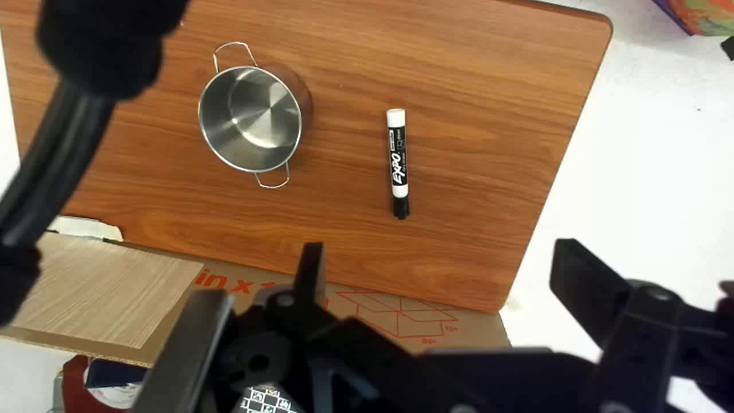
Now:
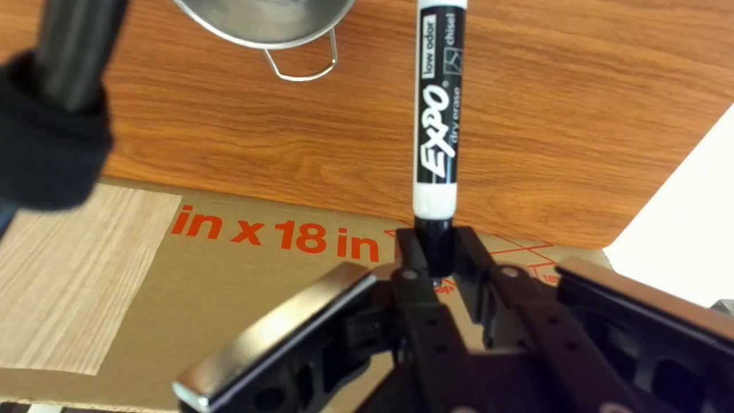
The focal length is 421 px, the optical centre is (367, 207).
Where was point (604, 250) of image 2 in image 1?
[500, 312]
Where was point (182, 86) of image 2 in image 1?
[213, 194]
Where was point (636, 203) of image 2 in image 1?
[507, 275]
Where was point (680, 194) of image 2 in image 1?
[534, 269]
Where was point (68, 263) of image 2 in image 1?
[131, 293]
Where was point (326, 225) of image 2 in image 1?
hidden
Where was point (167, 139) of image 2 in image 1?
[200, 225]
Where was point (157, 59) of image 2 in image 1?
[202, 179]
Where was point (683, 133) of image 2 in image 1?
[517, 225]
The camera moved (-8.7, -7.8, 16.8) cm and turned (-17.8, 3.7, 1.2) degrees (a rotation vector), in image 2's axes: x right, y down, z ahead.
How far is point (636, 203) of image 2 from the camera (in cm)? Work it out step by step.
Same point in image 1: (507, 275)
Lens distortion: small
Without the rotation = (507, 275) rotated by (17.8, -3.7, -1.2) degrees = (477, 140)
Disparity in x = 477 - 636 = -159 px
Pixels from centre = 477 - 367 = 110 px
Depth = (focal length * move right - pixels from centre * move ahead) / disparity = (421 * (-8.7) - 110 * 16.8) / (-159) = (-3662.7 - 1848) / (-159) = -5510.7 / (-159) = 34.7 cm
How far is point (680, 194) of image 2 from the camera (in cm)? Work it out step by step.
Same point in image 1: (534, 269)
Lens distortion: small
Without the rotation = (534, 269) rotated by (17.8, -3.7, -1.2) degrees = (504, 134)
Disparity in x = 504 - 680 = -176 px
Pixels from centre = 504 - 367 = 137 px
Depth = (focal length * move right - pixels from centre * move ahead) / disparity = (421 * (-8.7) - 137 * 16.8) / (-176) = (-3662.7 - 2301.6) / (-176) = -5964.3 / (-176) = 33.9 cm
